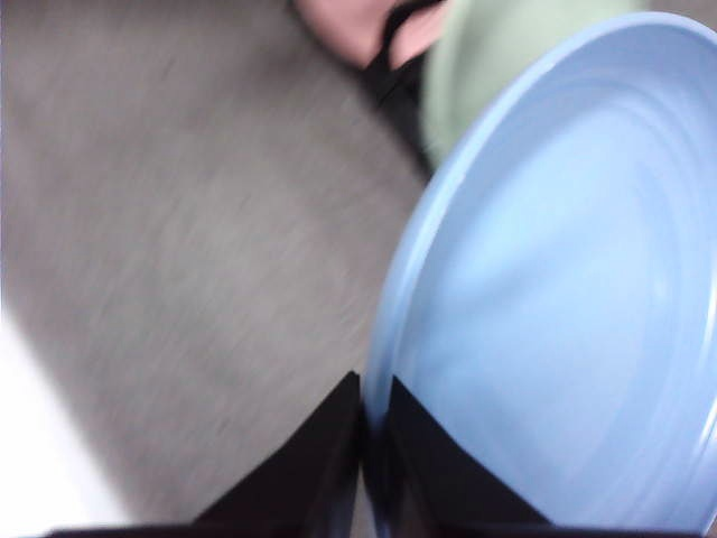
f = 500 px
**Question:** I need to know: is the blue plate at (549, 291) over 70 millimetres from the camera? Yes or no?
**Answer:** yes

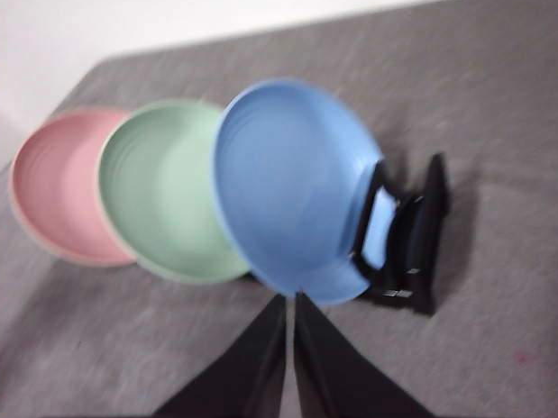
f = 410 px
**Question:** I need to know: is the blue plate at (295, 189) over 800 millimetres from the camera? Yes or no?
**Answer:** no

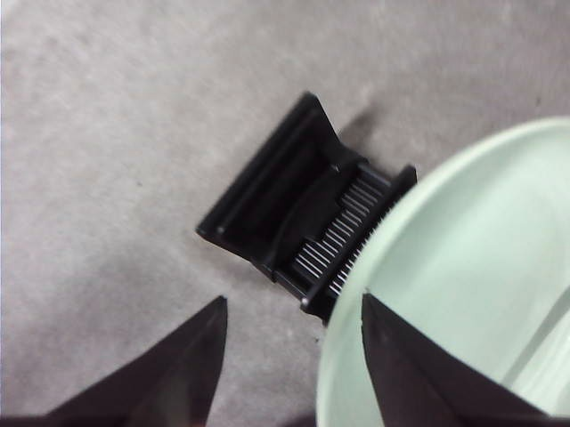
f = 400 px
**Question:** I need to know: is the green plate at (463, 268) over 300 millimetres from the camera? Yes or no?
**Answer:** no

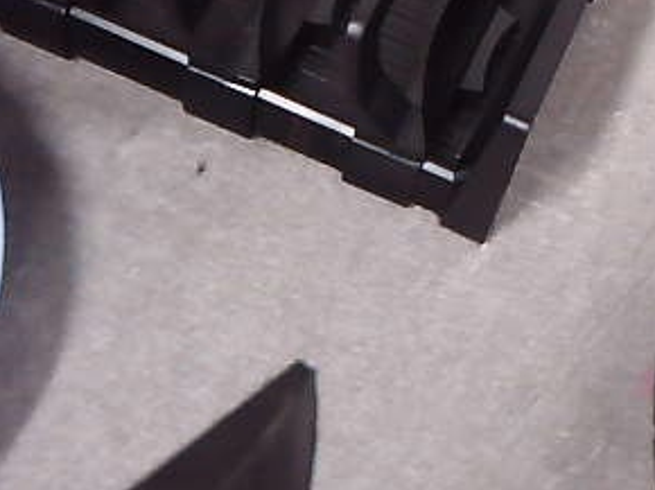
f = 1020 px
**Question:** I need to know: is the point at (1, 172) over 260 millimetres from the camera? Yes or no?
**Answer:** yes

